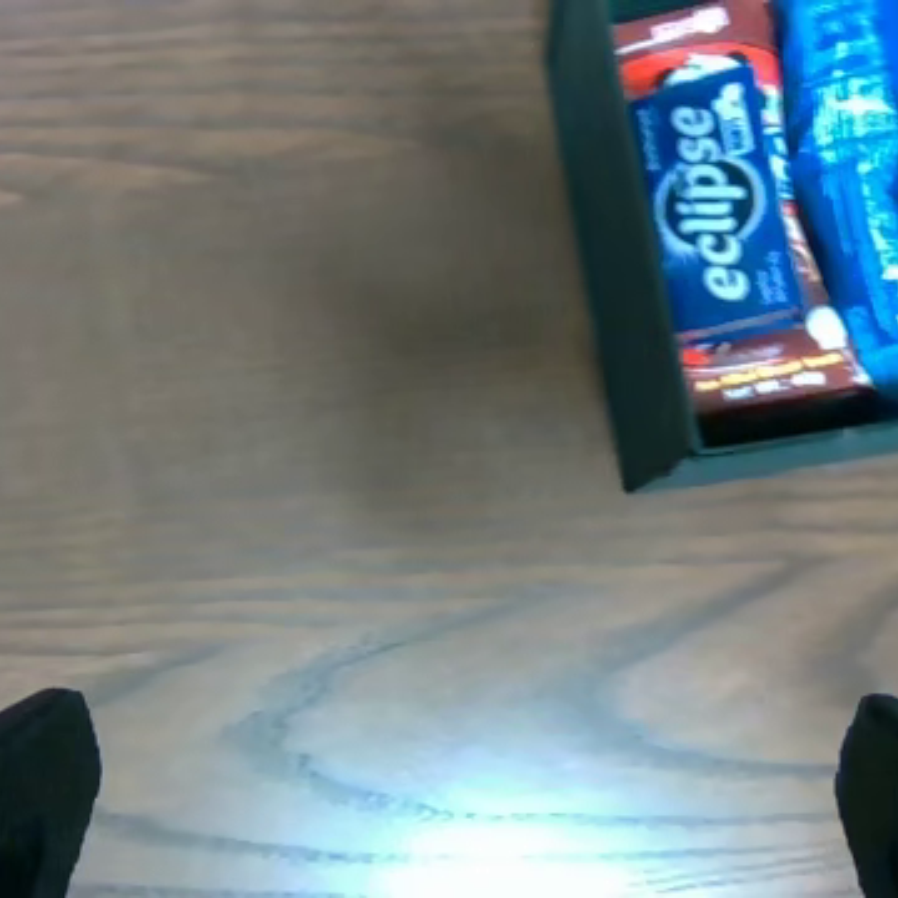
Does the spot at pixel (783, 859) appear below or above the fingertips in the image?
below

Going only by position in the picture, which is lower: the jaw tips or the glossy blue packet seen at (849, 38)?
the jaw tips

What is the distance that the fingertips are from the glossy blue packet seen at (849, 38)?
around 0.260 meters

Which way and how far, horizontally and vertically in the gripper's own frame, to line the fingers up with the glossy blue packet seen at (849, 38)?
0.123 meters right; 0.077 meters up

